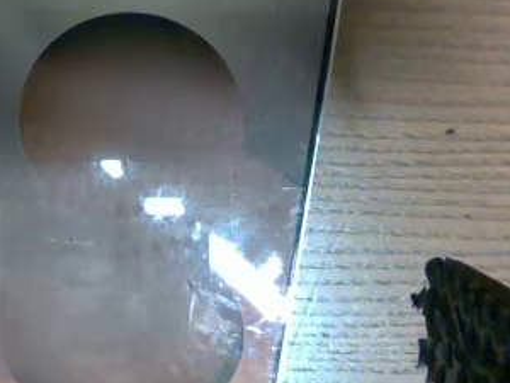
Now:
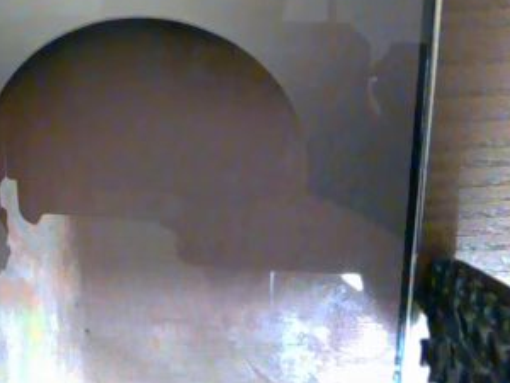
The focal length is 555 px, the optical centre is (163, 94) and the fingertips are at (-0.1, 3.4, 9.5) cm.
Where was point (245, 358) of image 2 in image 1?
[183, 273]
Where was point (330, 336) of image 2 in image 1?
[245, 259]
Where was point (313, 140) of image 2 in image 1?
[248, 112]
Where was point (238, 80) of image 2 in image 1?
[203, 65]
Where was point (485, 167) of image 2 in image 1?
[361, 152]
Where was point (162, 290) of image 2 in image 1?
[130, 215]
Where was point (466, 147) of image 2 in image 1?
[350, 136]
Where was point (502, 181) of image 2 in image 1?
[372, 163]
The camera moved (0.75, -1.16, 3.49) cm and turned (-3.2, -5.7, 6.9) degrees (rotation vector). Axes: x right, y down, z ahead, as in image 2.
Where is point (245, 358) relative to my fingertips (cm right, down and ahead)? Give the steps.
Same point in image 1: (183, 273)
Lens distortion: small
With the camera's turn undone = (183, 273) rotated by (3.2, 5.7, -6.9) degrees = (257, 234)
Disparity in y = 234 - 358 = -124 px
Pixels from centre = 234 - 94 = 140 px
Depth = (focal length · move down - pixels from centre · move ahead) / disparity = (555 · (-1.16) - 140 · 3.49) / (-124) = (-643.8 - 488.6) / (-124) = -1132.4 / (-124) = 9.1 cm
Right of the camera = (x - centre x) · depth / focal length = (245 - 163) · 9.1 / 555 = 1.3 cm
Down from the camera = (y - centre y) · depth / focal length = (358 - 94) · 9.1 / 555 = 4.3 cm
From the fingertips = (right, down, depth) - fingertips = (1.3, 4.3, 9.1) - (-0.1, 3.4, 9.5) = (1.4, 0.9, -0.4) cm
Is that point where the fingertips would close? yes
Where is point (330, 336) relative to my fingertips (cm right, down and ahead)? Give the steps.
Same point in image 1: (245, 259)
Lens distortion: small
With the camera's turn undone = (245, 259) rotated by (3.2, 5.7, -6.9) degrees = (318, 215)
Disparity in y = 215 - 336 = -121 px
Pixels from centre = 215 - 94 = 121 px
Depth = (focal length · move down - pixels from centre · move ahead) / disparity = (555 · (-1.16) - 121 · 3.49) / (-121) = (-643.8 - 422.29) / (-121) = -1066.09 / (-121) = 8.8 cm
Right of the camera = (x - centre x) · depth / focal length = (330 - 163) · 8.8 / 555 = 2.6 cm
Down from the camera = (y - centre y) · depth / focal length = (336 - 94) · 8.8 / 555 = 3.8 cm
From the fingertips = (right, down, depth) - fingertips = (2.6, 3.8, 8.8) - (-0.1, 3.4, 9.5) = (2.7, 0.4, -0.7) cm
Is that point where the fingertips would close? maybe
